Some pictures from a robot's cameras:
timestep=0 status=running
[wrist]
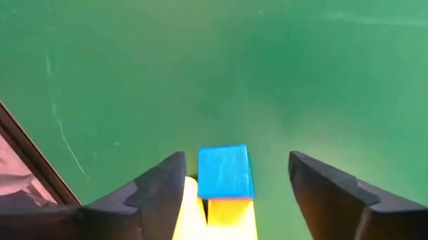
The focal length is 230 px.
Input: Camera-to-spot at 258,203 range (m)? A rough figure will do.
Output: That's 0.16 meters.
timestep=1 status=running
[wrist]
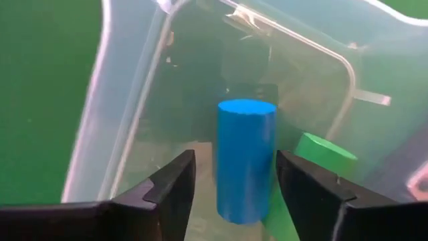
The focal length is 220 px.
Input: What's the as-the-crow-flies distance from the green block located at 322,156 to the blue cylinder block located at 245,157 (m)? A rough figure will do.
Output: About 0.04 meters, straight-line.
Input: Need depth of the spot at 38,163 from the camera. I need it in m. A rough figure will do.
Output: It's about 0.13 meters away.
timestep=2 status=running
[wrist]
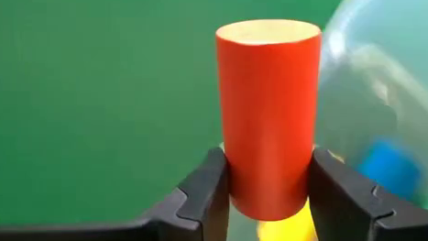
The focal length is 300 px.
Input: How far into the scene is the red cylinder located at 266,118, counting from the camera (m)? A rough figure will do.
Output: I'd estimate 0.09 meters.
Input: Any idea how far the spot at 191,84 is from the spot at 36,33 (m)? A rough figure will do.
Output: 0.14 meters or so.
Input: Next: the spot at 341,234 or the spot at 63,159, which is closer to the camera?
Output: Should be the spot at 341,234.
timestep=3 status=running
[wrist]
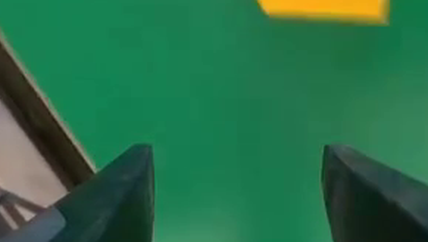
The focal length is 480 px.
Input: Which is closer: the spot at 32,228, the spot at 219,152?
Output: The spot at 32,228.
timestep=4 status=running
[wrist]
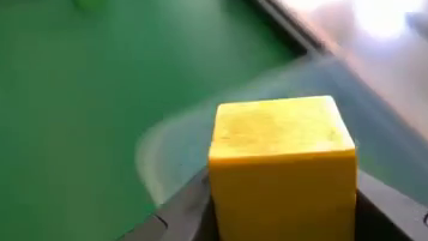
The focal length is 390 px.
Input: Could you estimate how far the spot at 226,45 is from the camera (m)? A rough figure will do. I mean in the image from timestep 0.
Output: It's about 0.12 meters away.
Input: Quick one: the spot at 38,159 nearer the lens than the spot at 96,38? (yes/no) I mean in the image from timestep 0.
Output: No.
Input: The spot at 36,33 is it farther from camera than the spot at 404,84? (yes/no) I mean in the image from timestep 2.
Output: Yes.
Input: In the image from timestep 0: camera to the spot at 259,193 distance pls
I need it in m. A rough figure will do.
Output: That's 0.16 meters.
